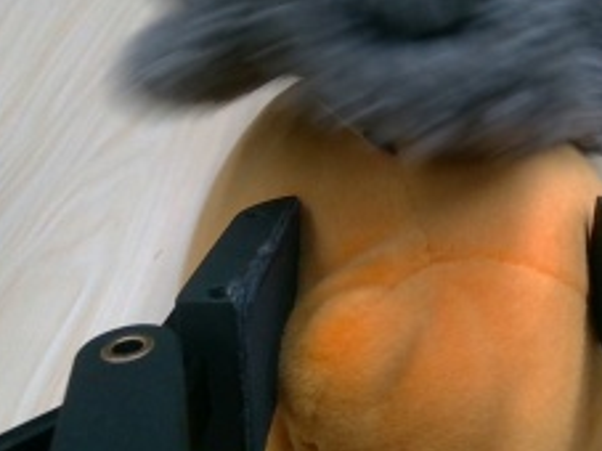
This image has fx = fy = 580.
(1) If I'm looking through this camera, how far away is point <295, 160>?
Solution: That's 10.6 cm.
(2) Report the depth difference of point <22, 43> with respect to point <118, 258>.
Solution: That's about 10.7 cm.
(3) For this image, determine the depth of point <179, 279>.
Solution: Approximately 23.2 cm.
